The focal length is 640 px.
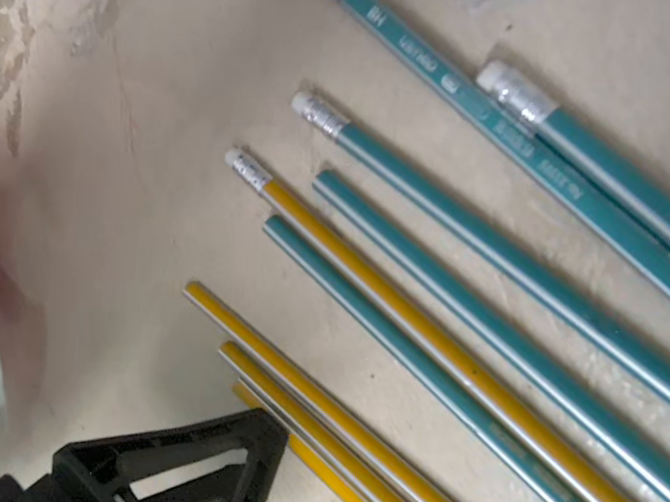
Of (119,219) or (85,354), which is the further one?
(85,354)

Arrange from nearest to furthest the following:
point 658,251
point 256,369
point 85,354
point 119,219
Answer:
point 658,251, point 256,369, point 119,219, point 85,354

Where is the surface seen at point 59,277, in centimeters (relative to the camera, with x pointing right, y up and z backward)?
(-14.1, -1.2, -30.8)

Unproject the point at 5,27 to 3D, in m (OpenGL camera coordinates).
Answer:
(-0.162, 0.103, -0.296)

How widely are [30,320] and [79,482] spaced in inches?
7.72

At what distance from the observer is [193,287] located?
24.8 cm

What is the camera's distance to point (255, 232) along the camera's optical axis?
231 millimetres

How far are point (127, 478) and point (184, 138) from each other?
0.121 m

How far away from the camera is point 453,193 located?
0.622 ft

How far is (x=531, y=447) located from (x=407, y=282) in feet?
0.175

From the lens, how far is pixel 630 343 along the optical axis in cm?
16.9

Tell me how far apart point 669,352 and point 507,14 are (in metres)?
0.083

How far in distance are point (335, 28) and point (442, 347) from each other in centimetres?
9.2

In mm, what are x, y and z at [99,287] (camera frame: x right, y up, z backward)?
(-113, -16, -291)

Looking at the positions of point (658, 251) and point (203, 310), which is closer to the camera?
point (658, 251)

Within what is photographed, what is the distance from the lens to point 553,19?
17.0 cm

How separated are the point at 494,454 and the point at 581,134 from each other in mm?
82

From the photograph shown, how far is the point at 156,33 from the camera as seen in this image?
24.1cm

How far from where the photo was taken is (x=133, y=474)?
0.189 metres

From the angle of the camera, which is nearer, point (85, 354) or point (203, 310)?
point (203, 310)

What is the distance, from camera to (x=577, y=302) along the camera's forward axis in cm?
17.3

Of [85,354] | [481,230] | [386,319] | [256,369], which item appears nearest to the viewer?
[481,230]

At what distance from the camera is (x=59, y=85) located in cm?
28.0
